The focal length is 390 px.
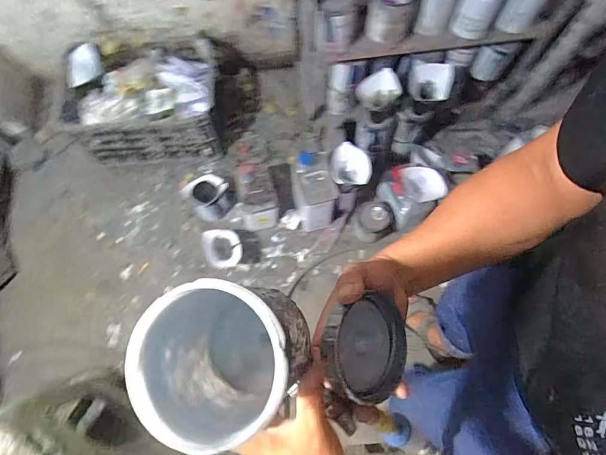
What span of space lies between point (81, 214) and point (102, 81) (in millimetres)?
487

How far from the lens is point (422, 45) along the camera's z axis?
114.5 centimetres

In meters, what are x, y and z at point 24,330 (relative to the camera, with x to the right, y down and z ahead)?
(-0.944, 0.349, 1.331)

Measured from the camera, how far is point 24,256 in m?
1.447

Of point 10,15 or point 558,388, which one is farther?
point 10,15

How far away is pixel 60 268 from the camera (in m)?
1.413

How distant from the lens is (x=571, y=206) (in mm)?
381

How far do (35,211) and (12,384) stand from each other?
0.624 m

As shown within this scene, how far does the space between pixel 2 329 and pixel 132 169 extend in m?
0.701

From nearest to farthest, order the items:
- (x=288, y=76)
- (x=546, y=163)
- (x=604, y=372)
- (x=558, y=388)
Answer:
1. (x=604, y=372)
2. (x=558, y=388)
3. (x=546, y=163)
4. (x=288, y=76)

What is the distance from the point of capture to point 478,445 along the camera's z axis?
55.0cm

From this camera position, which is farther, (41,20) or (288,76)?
(288,76)

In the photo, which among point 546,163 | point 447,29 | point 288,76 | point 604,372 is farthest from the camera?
point 288,76

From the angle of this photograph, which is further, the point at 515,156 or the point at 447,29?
the point at 447,29

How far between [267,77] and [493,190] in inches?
58.44

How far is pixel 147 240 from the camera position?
1.424 metres

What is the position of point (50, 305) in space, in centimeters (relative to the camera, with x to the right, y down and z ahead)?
(-88.0, 27.2, 136.5)

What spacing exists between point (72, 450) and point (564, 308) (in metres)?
0.875

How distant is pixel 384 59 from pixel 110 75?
0.938m

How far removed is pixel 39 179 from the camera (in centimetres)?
153.2

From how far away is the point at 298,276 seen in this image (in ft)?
4.446

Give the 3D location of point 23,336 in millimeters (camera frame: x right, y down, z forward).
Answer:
(-942, 367, 1323)

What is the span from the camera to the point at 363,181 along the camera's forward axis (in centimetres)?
118.1
